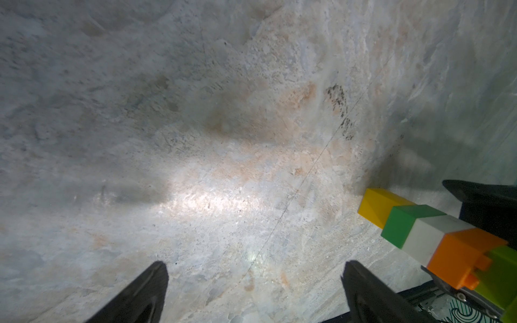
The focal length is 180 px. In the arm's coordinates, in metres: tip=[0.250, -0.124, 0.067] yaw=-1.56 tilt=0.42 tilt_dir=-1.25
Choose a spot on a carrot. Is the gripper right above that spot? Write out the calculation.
Carrot: at (457, 254)
Where the gripper would land: (227, 208)
Error right in the picture ≈ 0.151 m
Error up in the picture ≈ -0.026 m
Picture right, in the arm's axes = (cos(yaw), sin(yaw)) = (cos(-1.56), sin(-1.56)) = (0.011, -1.000)
Picture up, in the arm's axes = (-sin(yaw), cos(yaw)) = (1.000, 0.011)
Move = error right × picture right + error up × picture up = 0.151 × (0.011, -1.000) + (-0.026) × (1.000, 0.011) = (-0.024, -0.151) m
Goal = tip + move = (0.250, -0.124) + (-0.024, -0.151) = (0.226, -0.275) m
Distance to move = √((-0.024)² + (-0.151)²) = 0.153 m
Lined up (within 0.02 m)? 0.153 ≥ 0.02, so no
